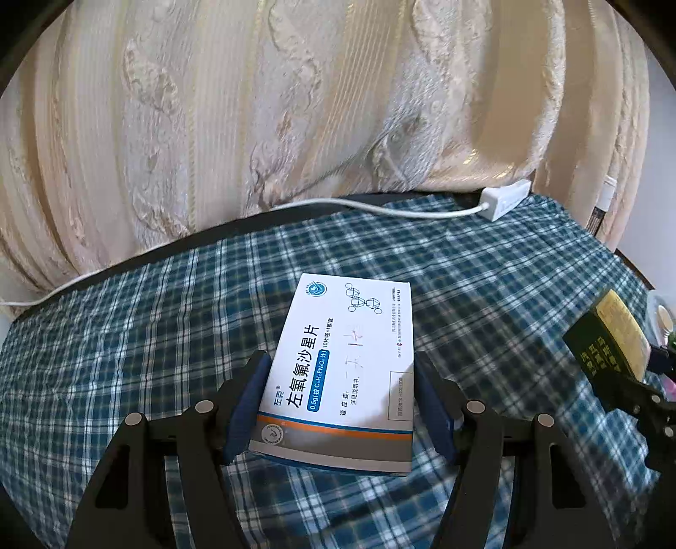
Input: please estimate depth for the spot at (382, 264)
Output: 26.0 cm
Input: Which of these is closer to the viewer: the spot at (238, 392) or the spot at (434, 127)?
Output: The spot at (238, 392)
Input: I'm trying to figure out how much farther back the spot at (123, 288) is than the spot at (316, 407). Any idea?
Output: 15.5 cm
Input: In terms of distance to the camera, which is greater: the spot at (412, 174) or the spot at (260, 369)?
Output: The spot at (412, 174)
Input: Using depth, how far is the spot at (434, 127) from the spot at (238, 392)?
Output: 32.4 cm
